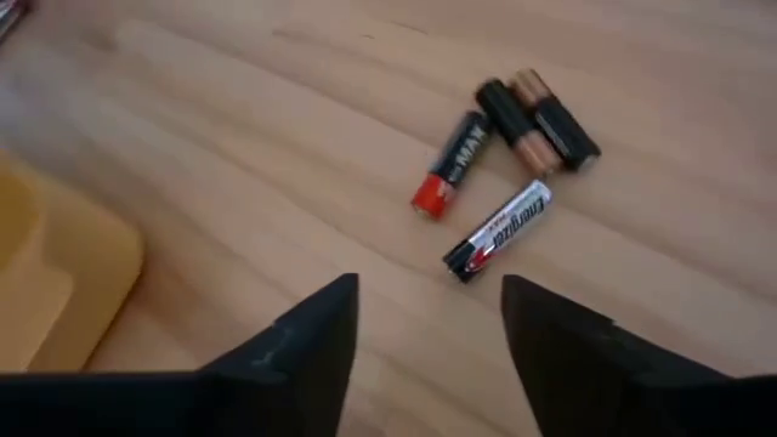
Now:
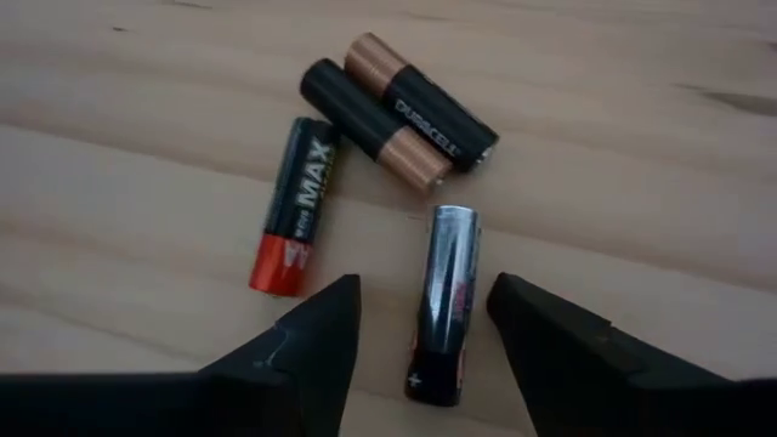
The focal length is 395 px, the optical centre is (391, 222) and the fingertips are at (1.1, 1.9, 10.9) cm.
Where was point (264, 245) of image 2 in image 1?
[427, 180]
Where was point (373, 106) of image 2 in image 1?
[520, 114]
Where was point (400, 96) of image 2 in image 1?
[540, 112]
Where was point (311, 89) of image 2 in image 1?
[482, 95]
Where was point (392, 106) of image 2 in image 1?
[533, 116]
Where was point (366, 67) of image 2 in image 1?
[523, 89]
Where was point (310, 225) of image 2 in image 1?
[459, 176]
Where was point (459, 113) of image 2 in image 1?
[577, 130]
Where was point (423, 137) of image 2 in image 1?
[547, 139]
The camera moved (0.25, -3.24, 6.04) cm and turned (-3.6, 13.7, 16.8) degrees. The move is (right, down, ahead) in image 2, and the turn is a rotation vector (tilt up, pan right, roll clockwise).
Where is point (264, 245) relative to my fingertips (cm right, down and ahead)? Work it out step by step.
Match in image 1: (427, 180)
Lens distortion: small
Without the rotation = (427, 180) rotated by (3.6, -13.7, -16.8) degrees = (316, 160)
Parallax in y = 160 - 245 = -85 px
Pixels from centre = 160 - 222 = -62 px
Depth = (focal length * move down - pixels from centre * move ahead) / parallax = (395 * (-3.24) - (-62) * 6.04) / (-85) = (-1279.8 - (-374.48)) / (-85) = -905.32 / (-85) = 10.7 cm
Right of the camera = (x - centre x) * depth / focal length = (264 - 391) * 10.7 / 395 = -3.4 cm
Down from the camera = (y - centre y) * depth / focal length = (245 - 222) * 10.7 / 395 = 0.6 cm
From the fingertips = (right, down, depth) - fingertips = (-3.4, 0.6, 10.7) - (1.1, 1.9, 10.9) = (-4.5, -1.3, -0.2) cm
Would the fingertips close on that exact spot? maybe
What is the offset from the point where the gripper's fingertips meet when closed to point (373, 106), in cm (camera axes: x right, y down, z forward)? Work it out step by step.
Match in image 1: (520, 114)
Lens distortion: small
Without the rotation = (520, 114) rotated by (3.6, -13.7, -16.8) degrees = (385, 73)
Parallax in y = 73 - 106 = -33 px
Pixels from centre = 73 - 222 = -149 px
Depth = (focal length * move down - pixels from centre * move ahead) / parallax = (395 * (-3.24) - (-149) * 6.04) / (-33) = (-1279.8 - (-899.96)) / (-33) = -379.84 / (-33) = 11.5 cm
Right of the camera = (x - centre x) * depth / focal length = (373 - 391) * 11.5 / 395 = -0.5 cm
Down from the camera = (y - centre y) * depth / focal length = (106 - 222) * 11.5 / 395 = -3.4 cm
From the fingertips = (right, down, depth) - fingertips = (-0.5, -3.4, 11.5) - (1.1, 1.9, 10.9) = (-1.6, -5.3, 0.6) cm
Would the fingertips close on that exact spot? no
